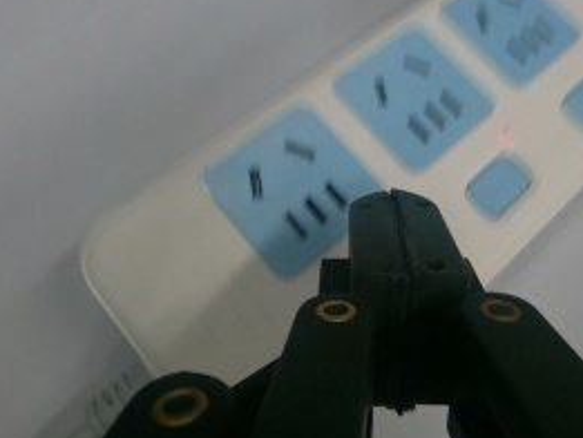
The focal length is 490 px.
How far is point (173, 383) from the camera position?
0.06 m

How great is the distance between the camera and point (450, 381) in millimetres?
79

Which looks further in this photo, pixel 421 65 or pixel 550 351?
pixel 421 65

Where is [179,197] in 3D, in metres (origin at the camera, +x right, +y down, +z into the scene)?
(-0.026, -0.005, 0.118)

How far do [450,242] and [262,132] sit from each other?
6.0cm

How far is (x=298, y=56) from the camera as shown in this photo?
16.4cm

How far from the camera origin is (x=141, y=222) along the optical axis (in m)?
0.12

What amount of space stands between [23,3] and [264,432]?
170mm

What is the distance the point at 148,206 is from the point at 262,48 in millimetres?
76

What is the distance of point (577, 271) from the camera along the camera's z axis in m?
0.14

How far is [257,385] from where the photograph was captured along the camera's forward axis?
6.8 cm

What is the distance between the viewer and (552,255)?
0.480ft

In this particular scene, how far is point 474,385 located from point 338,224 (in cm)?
5.7

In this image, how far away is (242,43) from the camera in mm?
164

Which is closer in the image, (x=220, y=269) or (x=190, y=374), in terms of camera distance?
(x=190, y=374)

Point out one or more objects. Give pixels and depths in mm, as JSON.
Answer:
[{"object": "blue switch buttons", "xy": [497, 184], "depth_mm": 122}]

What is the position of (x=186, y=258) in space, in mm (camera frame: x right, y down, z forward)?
(-24, 9, 114)
